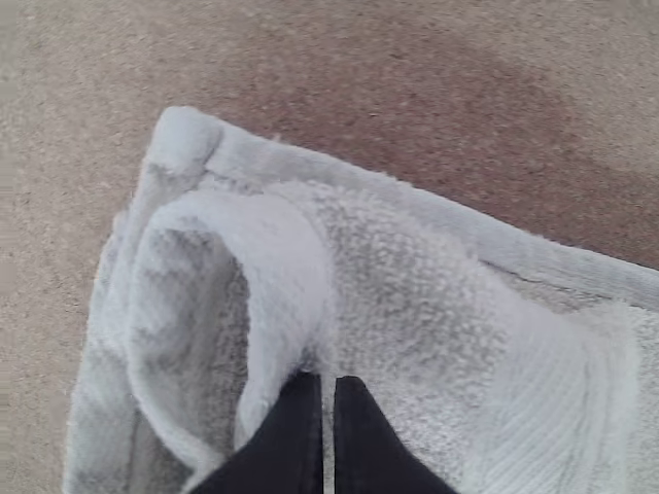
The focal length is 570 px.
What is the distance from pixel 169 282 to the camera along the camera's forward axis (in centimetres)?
12.3

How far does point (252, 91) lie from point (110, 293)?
64 millimetres

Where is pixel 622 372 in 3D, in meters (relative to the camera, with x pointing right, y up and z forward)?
(0.081, -0.032, 0.140)

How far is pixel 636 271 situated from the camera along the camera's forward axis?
0.466ft

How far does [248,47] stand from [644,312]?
0.133m

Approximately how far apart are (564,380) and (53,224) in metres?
0.145

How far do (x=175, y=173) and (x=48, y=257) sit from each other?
48mm

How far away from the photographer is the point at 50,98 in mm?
134

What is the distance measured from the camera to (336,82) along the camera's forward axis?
0.137 m

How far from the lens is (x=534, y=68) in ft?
0.452

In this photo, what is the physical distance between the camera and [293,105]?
0.137 metres

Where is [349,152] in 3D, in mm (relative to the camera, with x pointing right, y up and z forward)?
(3, 27, 140)

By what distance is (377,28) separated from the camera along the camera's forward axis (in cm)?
13.5

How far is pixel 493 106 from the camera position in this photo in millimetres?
139

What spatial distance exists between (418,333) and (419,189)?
0.116 feet

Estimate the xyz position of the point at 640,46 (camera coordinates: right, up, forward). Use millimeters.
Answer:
(93, 66, 138)

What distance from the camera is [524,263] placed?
0.463 ft
